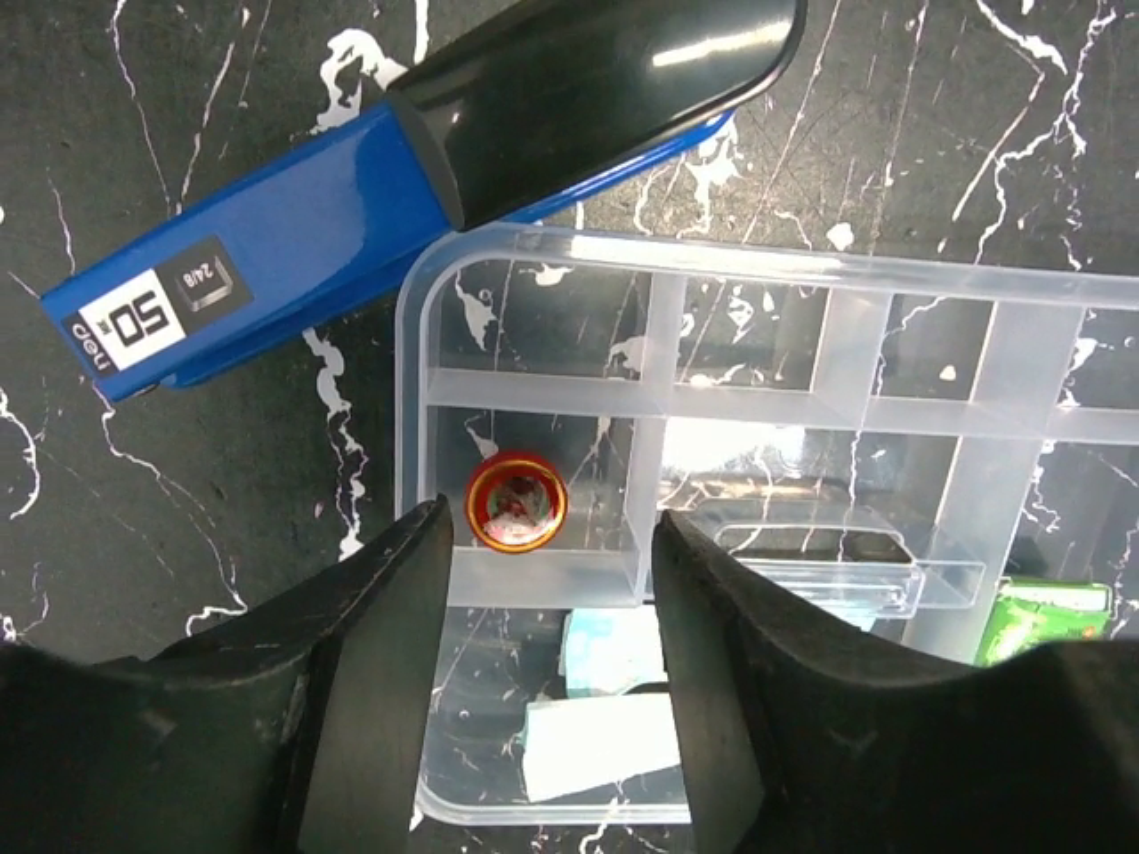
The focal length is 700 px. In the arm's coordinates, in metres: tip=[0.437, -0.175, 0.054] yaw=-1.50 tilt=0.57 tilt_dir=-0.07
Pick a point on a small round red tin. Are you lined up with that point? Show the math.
Small round red tin: at (515, 500)
Going straight down, the gripper lands at: (541, 482)
Gap right in the image: about -0.006 m
Gap up in the image: about -0.005 m
Image right, in the arm's axes = (cos(yaw), sin(yaw)) = (cos(-1.50), sin(-1.50)) = (0.071, -0.997)
Image up, in the arm's axes = (-sin(yaw), cos(yaw)) = (0.997, 0.071)
Move = gap right * image right + gap up * image up = -0.006 * (0.071, -0.997) + (-0.005) * (0.997, 0.071) = (-0.005, 0.006) m
Goal = tip + move = (0.437, -0.175) + (-0.005, 0.006) = (0.432, -0.169) m
Length of the move = sqrt((-0.005)^2 + 0.006^2) = 0.008 m
Lined up (within 0.02 m)? 0.008 < 0.02, so yes
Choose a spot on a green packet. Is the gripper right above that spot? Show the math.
Green packet: at (1050, 625)
Going straight down, the gripper lands at: (541, 482)
Gap right in the image: about 0.137 m
Gap up in the image: about -0.042 m
Image right, in the arm's axes = (cos(yaw), sin(yaw)) = (cos(-1.50), sin(-1.50)) = (0.071, -0.997)
Image up, in the arm's axes = (-sin(yaw), cos(yaw)) = (0.997, 0.071)
Move = gap right * image right + gap up * image up = 0.137 * (0.071, -0.997) + (-0.042) * (0.997, 0.071) = (-0.032, -0.140) m
Goal = tip + move = (0.437, -0.175) + (-0.032, -0.140) = (0.405, -0.315) m
Length of the move = sqrt((-0.032)^2 + (-0.140)^2) = 0.144 m
Lined up (within 0.02 m)? 0.144 >= 0.02, so no
